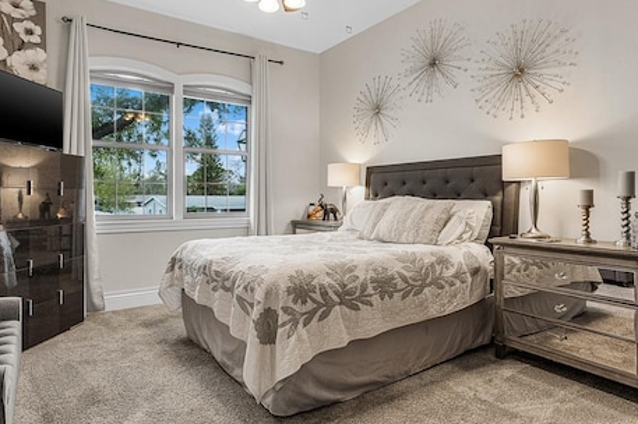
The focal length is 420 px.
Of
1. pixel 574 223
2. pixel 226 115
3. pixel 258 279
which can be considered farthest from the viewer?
pixel 226 115

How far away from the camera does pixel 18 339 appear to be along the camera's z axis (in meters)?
2.07

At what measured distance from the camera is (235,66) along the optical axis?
4.75m

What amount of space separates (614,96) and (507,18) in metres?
1.04

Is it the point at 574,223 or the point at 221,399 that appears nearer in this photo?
the point at 221,399

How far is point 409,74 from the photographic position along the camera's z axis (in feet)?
13.9

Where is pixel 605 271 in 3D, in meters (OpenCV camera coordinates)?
(1.53, 0.31, 2.43)

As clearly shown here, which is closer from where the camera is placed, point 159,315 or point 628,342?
point 628,342

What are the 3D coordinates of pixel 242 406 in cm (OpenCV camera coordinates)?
(-41, 100, 223)

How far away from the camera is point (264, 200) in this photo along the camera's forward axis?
16.0 feet

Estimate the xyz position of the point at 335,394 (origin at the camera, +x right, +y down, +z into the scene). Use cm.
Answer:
(8, 95, 228)

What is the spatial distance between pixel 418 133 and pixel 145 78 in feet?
9.31

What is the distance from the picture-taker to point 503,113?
3.49 m

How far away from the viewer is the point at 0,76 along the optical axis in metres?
2.89

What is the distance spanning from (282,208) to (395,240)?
7.28 feet

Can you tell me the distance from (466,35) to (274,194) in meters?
2.67

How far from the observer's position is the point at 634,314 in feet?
7.63

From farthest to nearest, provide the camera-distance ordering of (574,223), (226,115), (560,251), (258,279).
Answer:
(226,115)
(574,223)
(560,251)
(258,279)

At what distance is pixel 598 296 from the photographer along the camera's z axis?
8.06 feet

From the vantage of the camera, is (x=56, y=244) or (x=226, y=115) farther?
(x=226, y=115)

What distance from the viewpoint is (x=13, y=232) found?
9.28 feet

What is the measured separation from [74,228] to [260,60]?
108 inches

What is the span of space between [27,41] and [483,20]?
12.8ft
